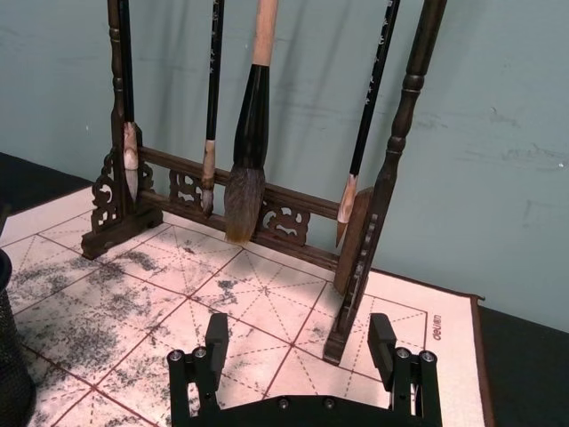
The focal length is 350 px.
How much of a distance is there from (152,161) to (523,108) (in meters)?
0.332

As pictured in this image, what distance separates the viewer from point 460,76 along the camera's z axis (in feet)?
1.001

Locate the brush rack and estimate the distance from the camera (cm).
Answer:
(360, 239), 26.1 cm

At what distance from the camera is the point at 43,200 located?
0.432 meters

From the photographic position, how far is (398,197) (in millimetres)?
361

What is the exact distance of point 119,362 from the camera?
241 mm

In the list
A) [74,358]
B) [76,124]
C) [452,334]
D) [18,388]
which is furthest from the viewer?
[76,124]

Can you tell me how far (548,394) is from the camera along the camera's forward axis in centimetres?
25.8

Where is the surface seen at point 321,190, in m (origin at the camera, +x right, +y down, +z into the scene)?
(0.043, -0.025, 0.389)

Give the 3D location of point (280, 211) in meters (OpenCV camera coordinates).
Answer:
(-0.002, -0.002, 0.295)

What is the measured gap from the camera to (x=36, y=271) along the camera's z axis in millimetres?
313

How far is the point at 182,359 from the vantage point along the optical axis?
13.3 centimetres

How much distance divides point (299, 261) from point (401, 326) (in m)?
0.124

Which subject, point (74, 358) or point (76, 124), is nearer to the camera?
point (74, 358)

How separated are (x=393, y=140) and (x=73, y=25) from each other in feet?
1.404

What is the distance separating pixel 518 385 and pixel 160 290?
0.978 feet

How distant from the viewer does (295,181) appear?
0.397 m
